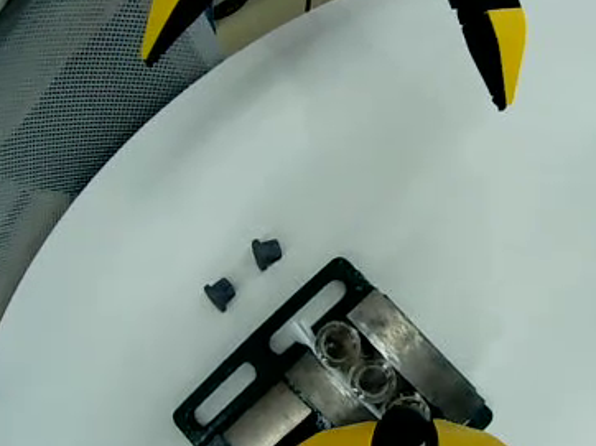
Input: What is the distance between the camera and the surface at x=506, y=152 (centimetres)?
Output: 20.9
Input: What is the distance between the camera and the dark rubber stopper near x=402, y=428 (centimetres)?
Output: 10.9
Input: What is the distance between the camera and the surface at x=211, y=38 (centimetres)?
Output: 26.2
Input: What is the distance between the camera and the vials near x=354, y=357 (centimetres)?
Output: 14.4
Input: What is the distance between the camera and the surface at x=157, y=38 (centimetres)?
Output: 12.4
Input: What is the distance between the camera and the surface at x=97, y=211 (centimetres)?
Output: 24.4
